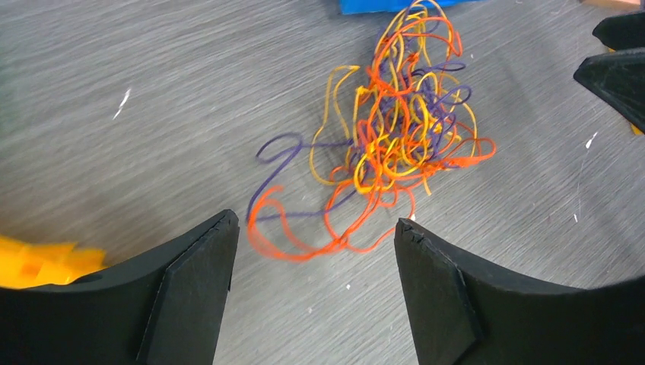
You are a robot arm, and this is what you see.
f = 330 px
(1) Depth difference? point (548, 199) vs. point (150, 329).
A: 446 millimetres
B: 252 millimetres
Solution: B
